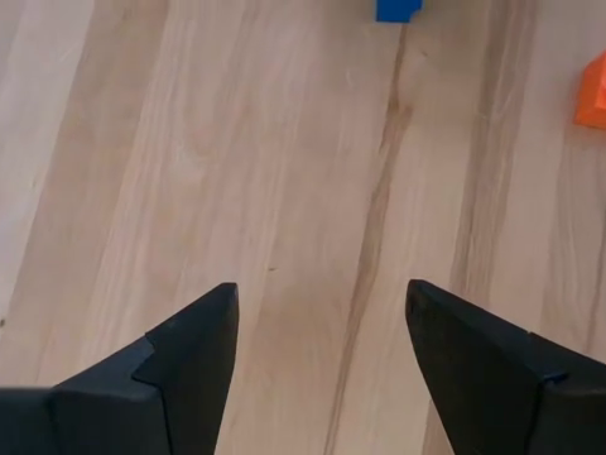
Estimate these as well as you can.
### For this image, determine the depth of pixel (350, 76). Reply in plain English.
Roughly 9 inches.

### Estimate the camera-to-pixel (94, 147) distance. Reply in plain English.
Roughly 9 inches.

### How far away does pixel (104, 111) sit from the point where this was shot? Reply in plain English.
Looks like 9 inches.

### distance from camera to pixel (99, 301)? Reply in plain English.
9 inches.

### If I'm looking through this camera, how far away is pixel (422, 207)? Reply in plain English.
9 inches from the camera.

